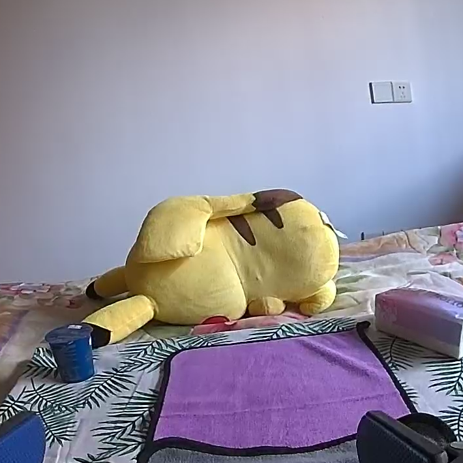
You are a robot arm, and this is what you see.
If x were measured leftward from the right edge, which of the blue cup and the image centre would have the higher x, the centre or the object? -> the object
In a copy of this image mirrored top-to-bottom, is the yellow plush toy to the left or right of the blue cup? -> right
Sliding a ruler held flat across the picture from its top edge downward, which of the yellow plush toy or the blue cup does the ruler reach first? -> the yellow plush toy
